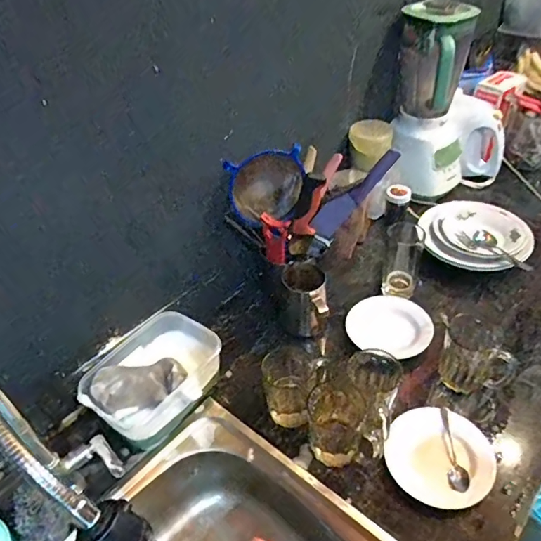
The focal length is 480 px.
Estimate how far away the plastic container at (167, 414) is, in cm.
74.2
